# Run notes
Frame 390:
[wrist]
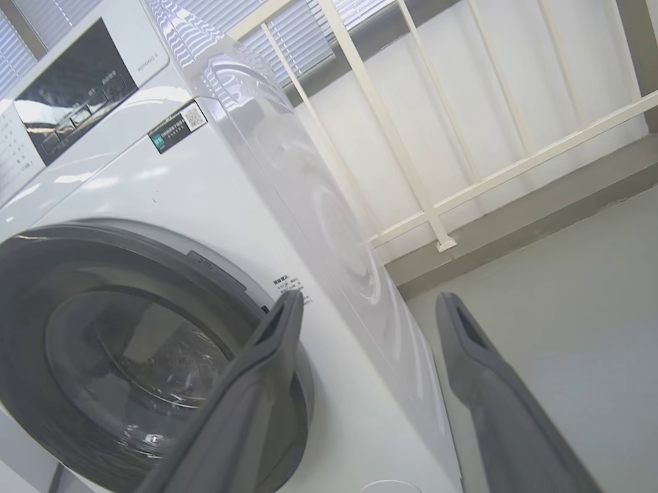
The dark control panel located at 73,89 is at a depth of 0.373 metres.
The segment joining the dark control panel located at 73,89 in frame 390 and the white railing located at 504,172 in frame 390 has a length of 1.096 metres.
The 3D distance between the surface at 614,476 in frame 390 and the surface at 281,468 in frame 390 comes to 0.467 metres.
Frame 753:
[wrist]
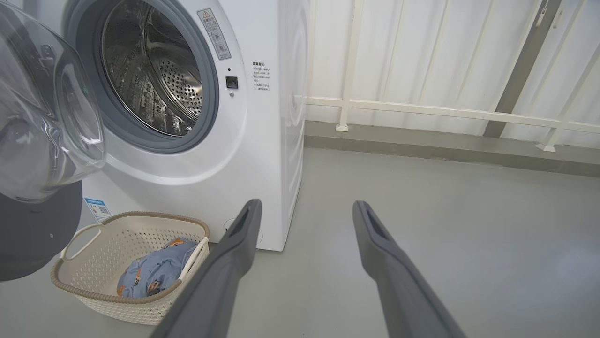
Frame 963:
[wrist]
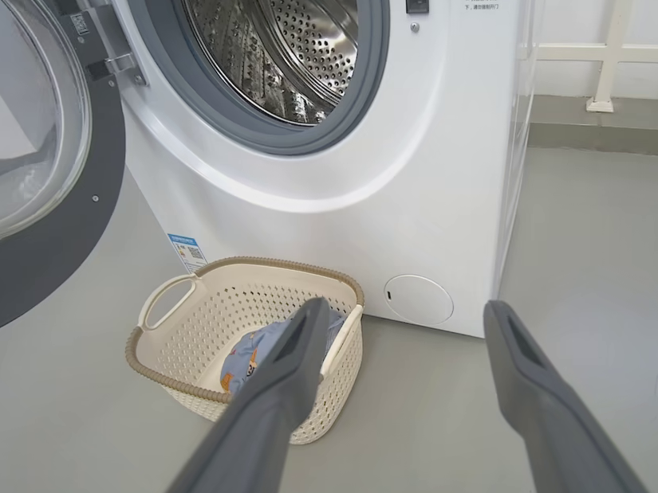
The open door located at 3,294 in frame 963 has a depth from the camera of 0.510 metres.
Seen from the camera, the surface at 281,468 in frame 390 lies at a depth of 0.459 metres.
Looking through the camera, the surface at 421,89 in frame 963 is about 0.389 metres away.
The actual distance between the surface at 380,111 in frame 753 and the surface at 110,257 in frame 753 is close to 1.312 metres.
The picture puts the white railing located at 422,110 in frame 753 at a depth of 1.160 metres.
